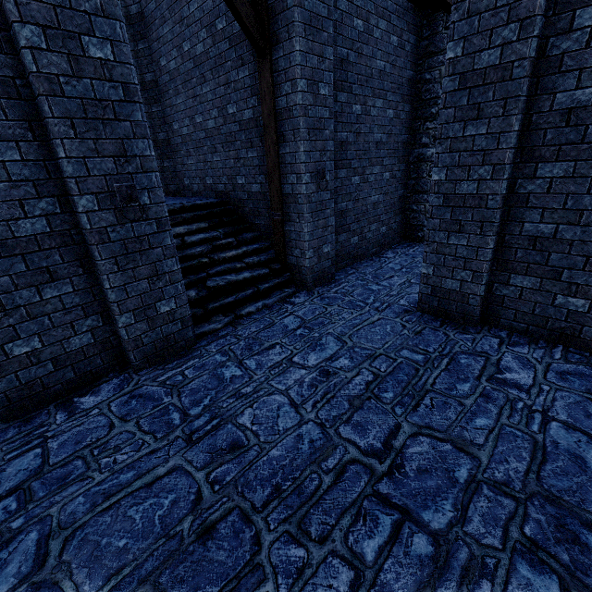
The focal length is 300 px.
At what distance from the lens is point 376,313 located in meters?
5.49

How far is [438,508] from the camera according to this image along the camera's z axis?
2.39 meters

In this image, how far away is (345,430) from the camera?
3.13 meters

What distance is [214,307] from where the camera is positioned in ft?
17.9

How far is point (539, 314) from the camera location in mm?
4312

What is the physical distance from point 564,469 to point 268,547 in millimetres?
2632

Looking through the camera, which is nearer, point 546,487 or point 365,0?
point 546,487

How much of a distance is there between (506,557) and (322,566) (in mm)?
1291

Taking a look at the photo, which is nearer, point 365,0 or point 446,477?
point 446,477

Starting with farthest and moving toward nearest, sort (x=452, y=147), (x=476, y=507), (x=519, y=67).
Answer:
1. (x=452, y=147)
2. (x=519, y=67)
3. (x=476, y=507)

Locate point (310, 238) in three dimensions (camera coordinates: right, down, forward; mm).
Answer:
(300, -1211, 6199)

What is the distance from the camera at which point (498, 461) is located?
2723 millimetres

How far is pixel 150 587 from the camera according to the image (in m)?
2.04

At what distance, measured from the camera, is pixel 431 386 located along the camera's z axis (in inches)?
144

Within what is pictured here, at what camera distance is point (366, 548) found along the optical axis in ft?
7.12

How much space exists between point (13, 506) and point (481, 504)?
4005 mm

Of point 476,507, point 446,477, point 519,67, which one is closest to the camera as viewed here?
point 476,507

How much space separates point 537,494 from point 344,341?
2711 mm

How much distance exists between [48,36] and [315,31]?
4.02 meters

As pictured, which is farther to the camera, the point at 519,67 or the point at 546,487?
the point at 519,67

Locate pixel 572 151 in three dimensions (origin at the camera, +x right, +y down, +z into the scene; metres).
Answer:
(3.31, -1.73, 3.55)

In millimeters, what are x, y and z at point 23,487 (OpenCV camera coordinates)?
(-2554, 1791, 2775)

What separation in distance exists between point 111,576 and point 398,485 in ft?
7.49
